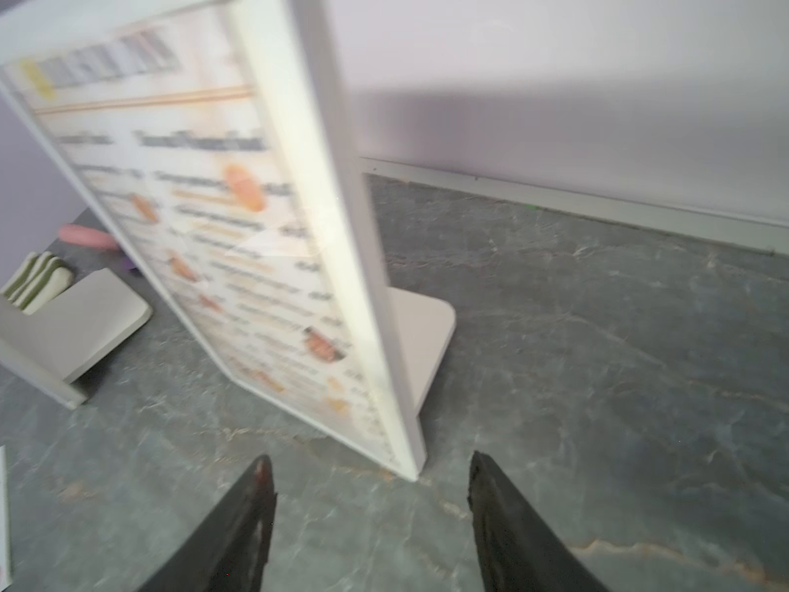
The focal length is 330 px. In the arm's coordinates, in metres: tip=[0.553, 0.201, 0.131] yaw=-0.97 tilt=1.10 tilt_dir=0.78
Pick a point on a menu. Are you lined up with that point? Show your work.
Menu: at (141, 101)
Spot straight below the gripper: (439, 506)
Offset right in the picture ~ -0.045 m
Offset up in the picture ~ 0.083 m
Picture right, in the arm's axes = (cos(yaw), sin(yaw)) = (cos(-0.97), sin(-0.97)) = (0.565, -0.825)
Picture up, in the arm's axes = (-sin(yaw), cos(yaw)) = (0.825, 0.565)
Move = offset right * picture right + offset up * picture up = -0.045 * (0.565, -0.825) + 0.083 * (0.825, 0.565) = (0.043, 0.084) m
Goal = tip + move = (0.553, 0.201) + (0.043, 0.084) = (0.596, 0.285) m
Length of the move = sqrt(0.043**2 + 0.084**2) = 0.094 m
Lined up (within 0.02 m)? 0.094 >= 0.02, so no
